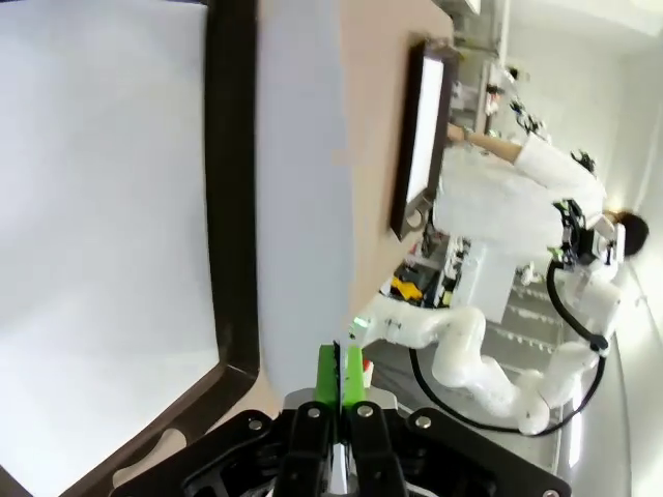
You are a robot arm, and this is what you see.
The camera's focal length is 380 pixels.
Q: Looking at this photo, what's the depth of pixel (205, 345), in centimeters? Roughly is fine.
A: The camera is separated from pixel (205, 345) by 31 centimeters.
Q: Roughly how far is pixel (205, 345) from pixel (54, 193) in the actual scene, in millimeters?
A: The vector from pixel (205, 345) to pixel (54, 193) has a length of 195 millimeters.
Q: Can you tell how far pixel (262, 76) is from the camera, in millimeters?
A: The range from the camera to pixel (262, 76) is 233 millimeters.
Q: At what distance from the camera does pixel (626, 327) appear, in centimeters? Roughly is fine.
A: In camera coordinates, pixel (626, 327) has a depth of 278 centimeters.
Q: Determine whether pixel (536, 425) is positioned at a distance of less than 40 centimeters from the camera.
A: No
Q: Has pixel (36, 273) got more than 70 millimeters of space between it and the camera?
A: Yes
